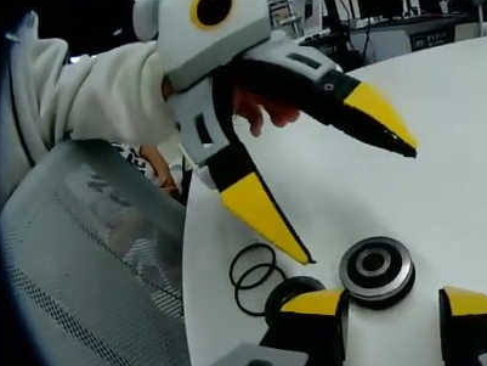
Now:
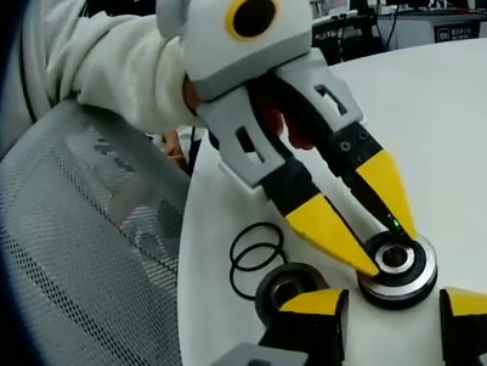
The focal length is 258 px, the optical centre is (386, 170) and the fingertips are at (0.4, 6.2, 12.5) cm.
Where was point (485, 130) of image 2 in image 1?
[460, 133]
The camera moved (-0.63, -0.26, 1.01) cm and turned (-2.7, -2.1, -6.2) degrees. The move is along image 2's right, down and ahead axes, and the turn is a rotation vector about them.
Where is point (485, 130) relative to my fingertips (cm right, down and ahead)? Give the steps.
Same point in image 1: (460, 133)
Lens distortion: small
Without the rotation = (460, 133) rotated by (2.7, 2.1, 6.2) degrees = (475, 129)
Disparity in x = 475 - 485 = -10 px
Pixels from centre = 475 - 386 = 89 px
Depth = (focal length * move right - pixels from centre * move ahead) / disparity = (258 * (-0.63) - 89 * 1.01) / (-10) = (-162.54 - 89.89) / (-10) = -252.43 / (-10) = 25.2 cm
Right of the camera ≈ 10.3 cm
Down from the camera ≈ -4.1 cm
From the fingertips = (right, down, depth) - fingertips = (10.3, -4.1, 25.2) - (0.4, 6.2, 12.5) = (9.9, -10.3, 12.7) cm
Between the fingers? no
